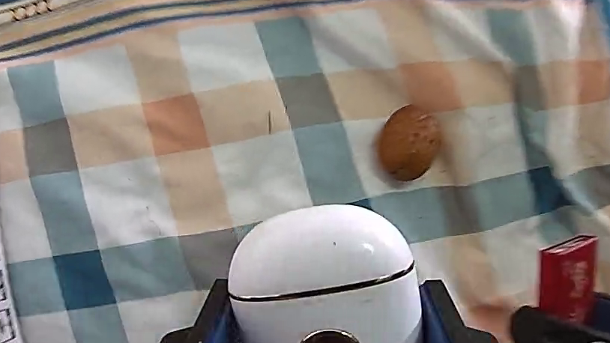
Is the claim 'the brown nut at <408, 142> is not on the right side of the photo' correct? no
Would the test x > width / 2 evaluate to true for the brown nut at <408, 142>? yes
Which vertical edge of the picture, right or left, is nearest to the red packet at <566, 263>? right
